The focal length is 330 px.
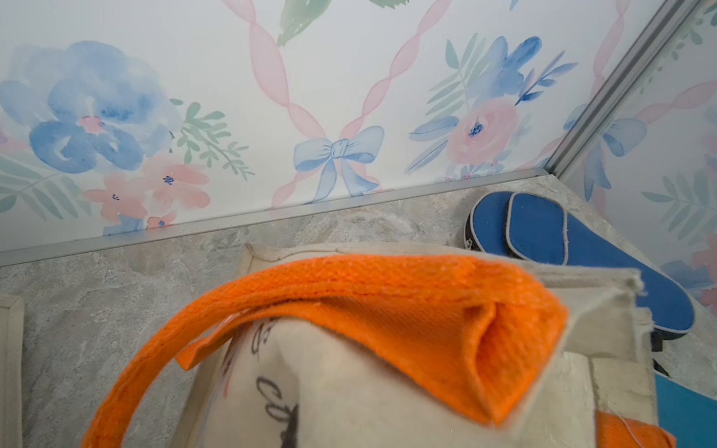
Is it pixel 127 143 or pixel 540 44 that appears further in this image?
pixel 540 44

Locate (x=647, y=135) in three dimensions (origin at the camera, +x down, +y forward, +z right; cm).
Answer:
(-13.8, 63.3, 47.8)

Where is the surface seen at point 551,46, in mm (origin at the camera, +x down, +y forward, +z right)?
(-243, 534, 277)

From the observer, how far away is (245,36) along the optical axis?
32.9cm

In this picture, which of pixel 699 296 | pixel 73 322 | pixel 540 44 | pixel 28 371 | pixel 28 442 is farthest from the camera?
pixel 699 296

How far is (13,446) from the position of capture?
0.23 metres

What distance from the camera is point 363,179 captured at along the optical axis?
543mm

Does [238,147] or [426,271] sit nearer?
[426,271]

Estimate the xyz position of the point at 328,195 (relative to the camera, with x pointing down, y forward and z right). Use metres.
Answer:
(-0.043, 0.530, -0.052)

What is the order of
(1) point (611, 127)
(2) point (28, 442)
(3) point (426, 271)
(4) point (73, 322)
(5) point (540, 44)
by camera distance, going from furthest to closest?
(1) point (611, 127)
(5) point (540, 44)
(4) point (73, 322)
(2) point (28, 442)
(3) point (426, 271)

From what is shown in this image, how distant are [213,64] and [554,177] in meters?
0.65

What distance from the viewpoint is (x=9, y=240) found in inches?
13.45

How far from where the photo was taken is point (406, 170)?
57.4 cm

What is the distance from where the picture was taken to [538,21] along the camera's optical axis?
1.611ft

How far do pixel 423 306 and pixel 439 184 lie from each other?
1.795 feet

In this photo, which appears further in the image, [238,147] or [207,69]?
[238,147]

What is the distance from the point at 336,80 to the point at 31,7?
29.3 centimetres

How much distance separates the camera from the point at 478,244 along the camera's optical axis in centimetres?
48.5

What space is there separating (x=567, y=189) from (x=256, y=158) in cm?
58.6

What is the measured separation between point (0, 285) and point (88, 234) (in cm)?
10.0

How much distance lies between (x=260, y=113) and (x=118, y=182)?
0.19 metres

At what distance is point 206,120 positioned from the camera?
0.36 meters

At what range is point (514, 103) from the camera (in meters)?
0.58
